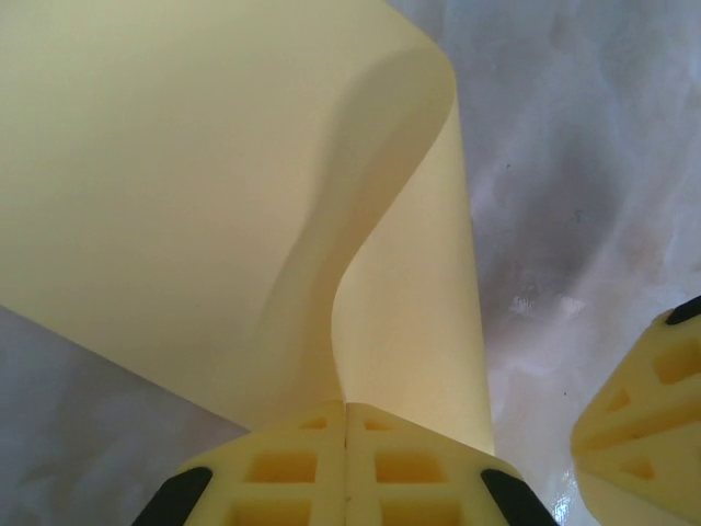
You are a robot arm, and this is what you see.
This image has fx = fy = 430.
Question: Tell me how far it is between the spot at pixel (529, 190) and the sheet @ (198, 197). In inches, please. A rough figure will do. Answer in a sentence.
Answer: The actual distance between the spot at pixel (529, 190) and the sheet @ (198, 197) is close to 4 inches.

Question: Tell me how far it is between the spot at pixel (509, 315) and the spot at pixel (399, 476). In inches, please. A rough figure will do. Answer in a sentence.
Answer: The actual distance between the spot at pixel (509, 315) and the spot at pixel (399, 476) is close to 3 inches.

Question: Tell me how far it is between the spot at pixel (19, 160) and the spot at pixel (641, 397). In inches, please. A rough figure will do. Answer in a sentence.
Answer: The actual distance between the spot at pixel (19, 160) and the spot at pixel (641, 397) is close to 5 inches.

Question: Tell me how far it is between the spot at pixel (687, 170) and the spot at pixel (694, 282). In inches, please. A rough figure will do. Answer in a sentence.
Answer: The actual distance between the spot at pixel (687, 170) and the spot at pixel (694, 282) is close to 2 inches.

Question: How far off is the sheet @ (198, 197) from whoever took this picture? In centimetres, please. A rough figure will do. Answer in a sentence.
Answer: The sheet @ (198, 197) lies at roughly 9 centimetres from the camera.

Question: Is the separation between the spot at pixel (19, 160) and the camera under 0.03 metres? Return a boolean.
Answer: False

